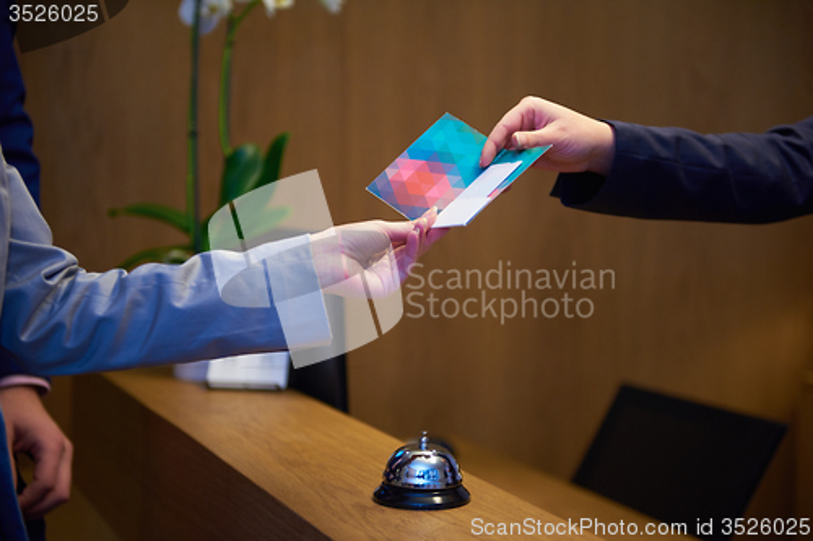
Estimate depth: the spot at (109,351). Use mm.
986 mm.
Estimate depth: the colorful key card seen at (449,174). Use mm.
1142 mm.
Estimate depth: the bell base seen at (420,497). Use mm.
993 mm.
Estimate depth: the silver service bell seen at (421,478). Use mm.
997 mm.
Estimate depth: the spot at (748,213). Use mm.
1254 mm.
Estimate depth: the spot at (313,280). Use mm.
1014 mm.
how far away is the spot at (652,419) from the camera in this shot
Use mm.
1642 mm.
